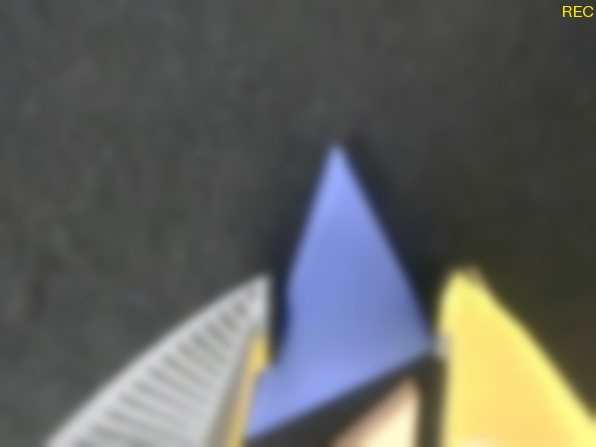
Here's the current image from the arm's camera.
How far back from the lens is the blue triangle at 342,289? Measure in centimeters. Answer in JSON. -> {"estimate_cm": 11.1}
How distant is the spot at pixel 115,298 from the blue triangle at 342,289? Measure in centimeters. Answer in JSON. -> {"estimate_cm": 4.5}
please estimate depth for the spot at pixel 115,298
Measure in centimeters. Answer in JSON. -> {"estimate_cm": 11.3}
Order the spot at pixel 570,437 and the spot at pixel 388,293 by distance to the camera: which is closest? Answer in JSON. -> {"estimate": "spot at pixel 570,437"}
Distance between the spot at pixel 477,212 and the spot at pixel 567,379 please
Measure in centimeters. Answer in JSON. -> {"estimate_cm": 4.7}
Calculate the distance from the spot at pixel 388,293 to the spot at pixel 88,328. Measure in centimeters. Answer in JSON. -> {"estimate_cm": 6.1}
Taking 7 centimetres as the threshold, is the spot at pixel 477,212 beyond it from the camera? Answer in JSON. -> {"estimate": true}
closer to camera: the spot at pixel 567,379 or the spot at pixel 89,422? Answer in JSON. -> {"estimate": "spot at pixel 89,422"}
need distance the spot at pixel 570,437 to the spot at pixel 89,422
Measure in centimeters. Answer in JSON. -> {"estimate_cm": 7.0}
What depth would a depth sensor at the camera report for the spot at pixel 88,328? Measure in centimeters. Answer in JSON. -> {"estimate_cm": 11.5}
